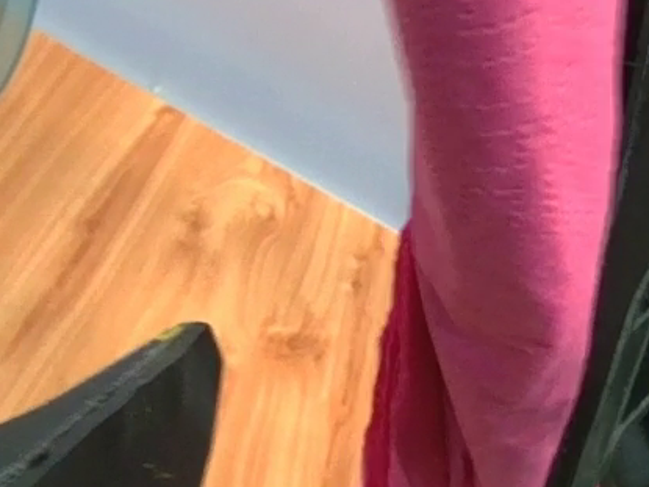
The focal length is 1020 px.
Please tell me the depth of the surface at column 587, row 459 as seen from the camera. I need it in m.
Somewhere near 0.165 metres.
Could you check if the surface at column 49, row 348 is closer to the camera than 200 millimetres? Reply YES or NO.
NO
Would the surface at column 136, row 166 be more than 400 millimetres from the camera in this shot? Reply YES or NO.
YES
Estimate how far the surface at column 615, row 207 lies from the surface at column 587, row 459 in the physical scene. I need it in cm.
~4.2 centimetres
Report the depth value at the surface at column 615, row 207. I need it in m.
The surface at column 615, row 207 sits about 0.165 metres away.
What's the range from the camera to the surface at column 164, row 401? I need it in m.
Its depth is about 0.130 metres.
